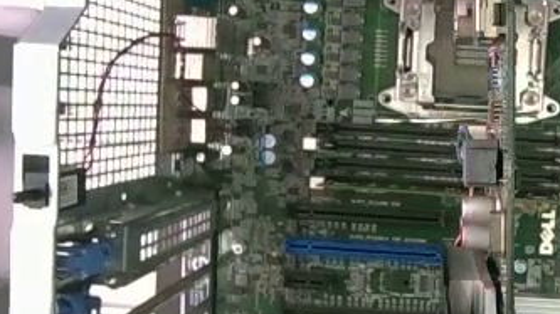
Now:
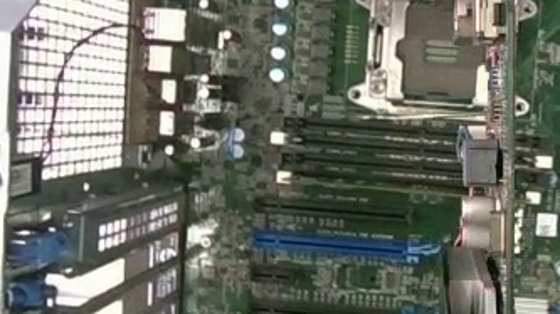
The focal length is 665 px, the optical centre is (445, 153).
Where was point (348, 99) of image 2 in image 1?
[379, 104]
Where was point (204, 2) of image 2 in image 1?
[233, 9]
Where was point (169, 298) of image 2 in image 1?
[201, 306]
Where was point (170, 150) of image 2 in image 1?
[201, 157]
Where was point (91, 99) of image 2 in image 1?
[128, 109]
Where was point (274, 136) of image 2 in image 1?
[306, 142]
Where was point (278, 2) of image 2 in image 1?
[307, 7]
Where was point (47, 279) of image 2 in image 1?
[91, 290]
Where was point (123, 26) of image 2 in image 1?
[155, 34]
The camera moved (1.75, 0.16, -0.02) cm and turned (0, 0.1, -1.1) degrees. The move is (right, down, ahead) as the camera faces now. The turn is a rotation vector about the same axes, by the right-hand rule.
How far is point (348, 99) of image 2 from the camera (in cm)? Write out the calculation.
In image 1: (379, 104)
Lens distortion: small
Without the rotation = (379, 104) rotated by (0, -0.1, 1.1) degrees = (379, 103)
Parallax in x = 379 - 348 = 31 px
Pixels from centre = 379 - 445 = -66 px
Depth = (focal length * move right - pixels from centre * move ahead) / parallax = (665 * 1.75 - (-66) * (-0.02)) / 31 = (1163.75 - 1.32) / 31 = 1162.43 / 31 = 37.5 cm
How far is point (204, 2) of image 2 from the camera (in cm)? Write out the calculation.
In image 1: (233, 9)
Lens distortion: small
Without the rotation = (233, 9) rotated by (0, -0.1, 1.1) degrees = (235, 5)
Parallax in x = 235 - 204 = 31 px
Pixels from centre = 235 - 445 = -210 px
Depth = (focal length * move right - pixels from centre * move ahead) / parallax = (665 * 1.75 - (-210) * (-0.02)) / 31 = (1163.75 - 4.2) / 31 = 1159.55 / 31 = 37.4 cm
